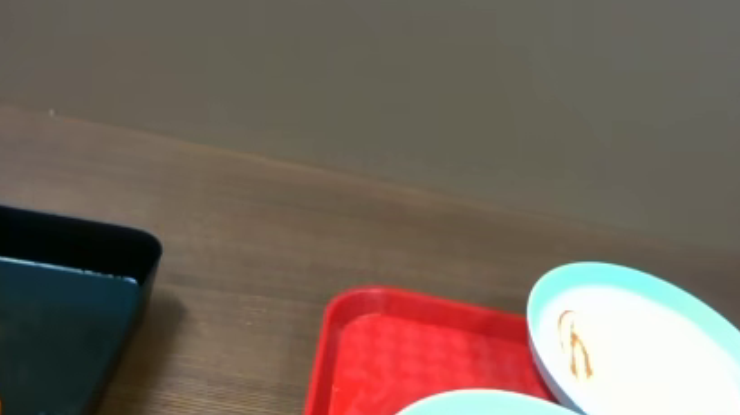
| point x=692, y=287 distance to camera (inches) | 22.3 |
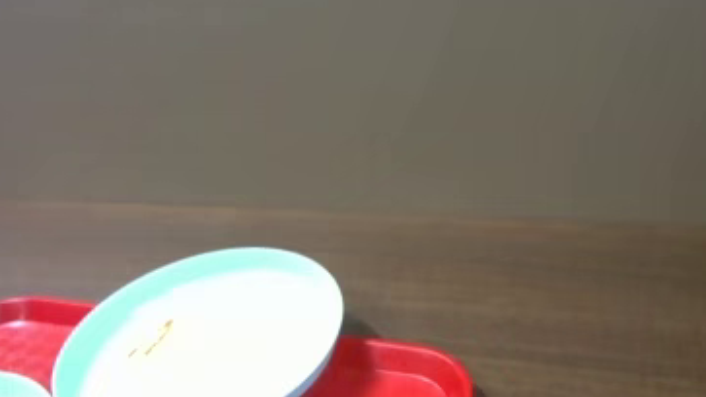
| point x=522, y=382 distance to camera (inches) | 15.1 |
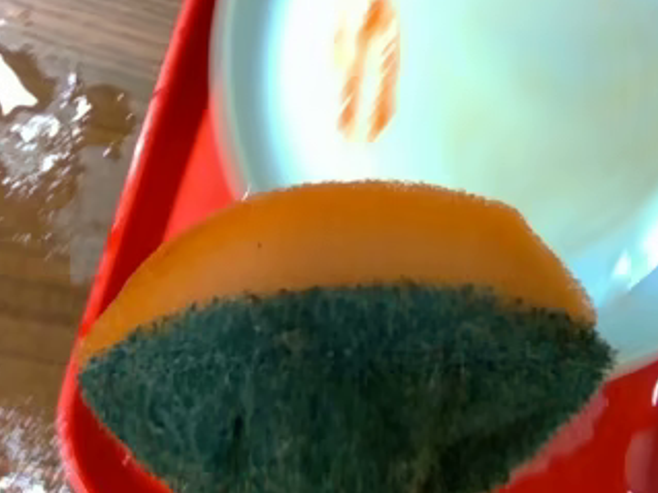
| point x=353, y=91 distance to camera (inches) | 8.2 |
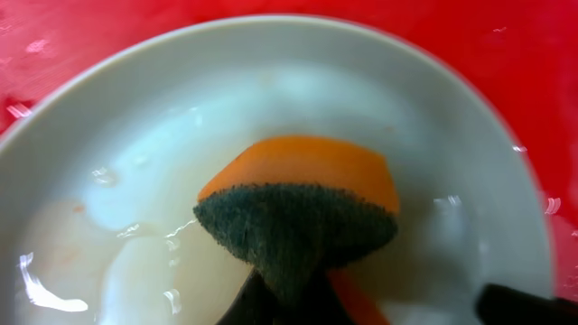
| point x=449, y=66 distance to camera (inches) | 4.5 |
